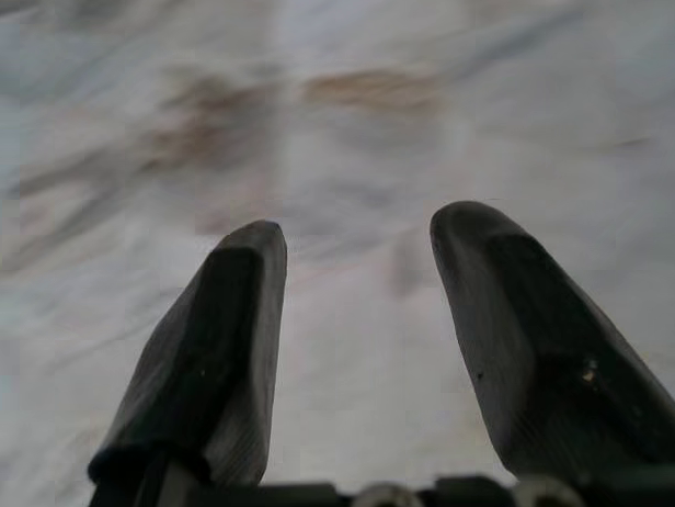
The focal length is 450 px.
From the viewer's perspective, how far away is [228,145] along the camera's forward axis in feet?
2.943

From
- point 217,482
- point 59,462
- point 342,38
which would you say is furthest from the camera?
point 342,38

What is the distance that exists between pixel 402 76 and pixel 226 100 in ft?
1.243

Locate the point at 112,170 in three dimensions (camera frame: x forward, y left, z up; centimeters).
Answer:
(93.5, 48.8, 17.9)

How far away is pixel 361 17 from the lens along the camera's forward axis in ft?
3.107

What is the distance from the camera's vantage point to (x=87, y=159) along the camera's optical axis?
0.963 metres

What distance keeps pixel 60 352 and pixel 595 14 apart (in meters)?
1.230

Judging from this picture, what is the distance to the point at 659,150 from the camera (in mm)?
786

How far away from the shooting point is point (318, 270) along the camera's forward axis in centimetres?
79.1

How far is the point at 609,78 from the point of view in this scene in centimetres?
81.7

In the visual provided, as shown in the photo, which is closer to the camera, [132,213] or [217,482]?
[217,482]

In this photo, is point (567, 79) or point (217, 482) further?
point (567, 79)

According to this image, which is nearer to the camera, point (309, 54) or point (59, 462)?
point (59, 462)

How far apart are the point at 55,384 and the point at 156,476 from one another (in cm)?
92.9

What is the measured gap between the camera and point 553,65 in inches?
32.95

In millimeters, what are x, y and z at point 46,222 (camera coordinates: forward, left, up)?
(928, 626, 67)

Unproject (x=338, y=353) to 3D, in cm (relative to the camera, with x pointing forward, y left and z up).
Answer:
(74.7, 0.0, -17.1)

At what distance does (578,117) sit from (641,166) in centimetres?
14.1

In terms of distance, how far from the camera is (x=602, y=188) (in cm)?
78.8

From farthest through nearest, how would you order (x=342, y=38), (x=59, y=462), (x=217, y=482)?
(x=342, y=38) → (x=59, y=462) → (x=217, y=482)

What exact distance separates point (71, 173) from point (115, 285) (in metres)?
0.310

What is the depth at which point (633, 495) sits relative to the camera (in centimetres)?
5.7

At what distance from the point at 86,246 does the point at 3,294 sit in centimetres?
20.1
